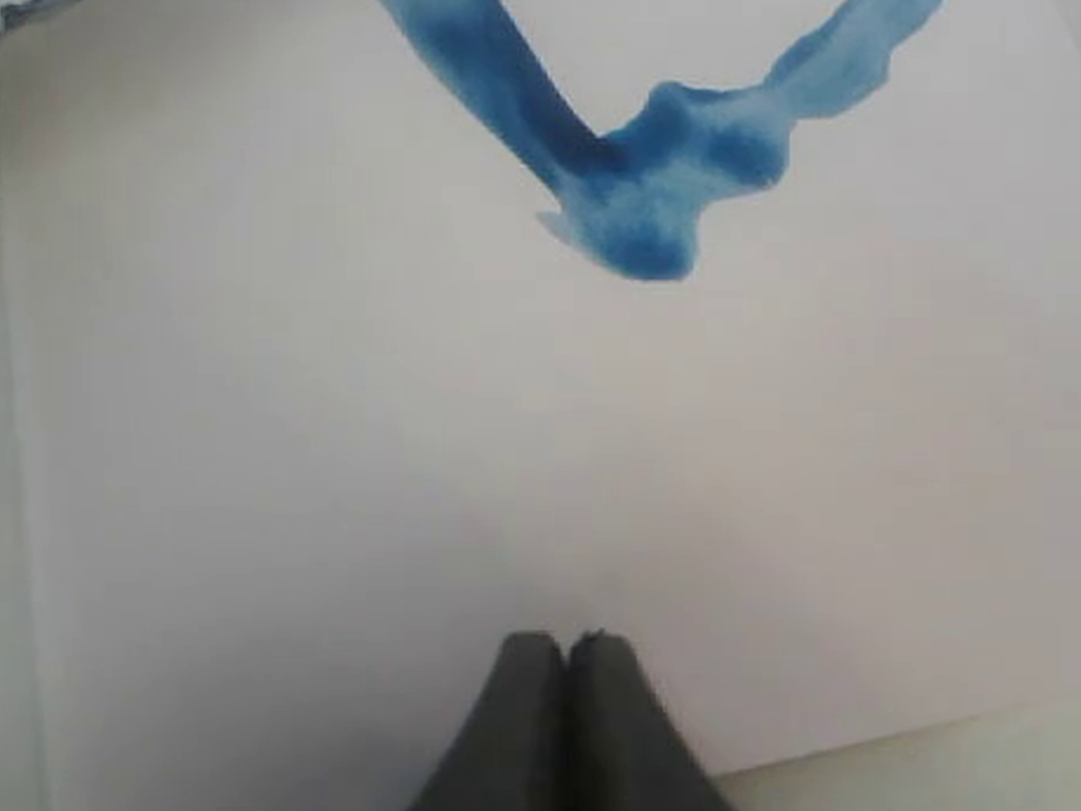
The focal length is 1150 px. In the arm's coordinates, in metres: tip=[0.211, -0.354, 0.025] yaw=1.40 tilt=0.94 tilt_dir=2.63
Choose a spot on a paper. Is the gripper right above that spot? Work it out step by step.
Paper: at (927, 461)
Spot straight below the gripper: (529, 743)
Gap right in the image: about 0.063 m
Gap up in the image: about 0.047 m
Image right, in the arm's axes = (cos(yaw), sin(yaw)) = (cos(1.40), sin(1.40)) = (0.170, 0.985)
Image up, in the arm's axes = (-sin(yaw), cos(yaw)) = (-0.985, 0.170)
Move = gap right * image right + gap up * image up = 0.063 * (0.170, 0.985) + 0.047 * (-0.985, 0.170) = (-0.036, 0.070) m
Target = tip + move = (0.211, -0.354) + (-0.036, 0.070) = (0.175, -0.284) m
Length of the move = sqrt((-0.036)^2 + 0.070^2) = 0.079 m
Lined up (within 0.02 m)? 0.079 >= 0.02, so no
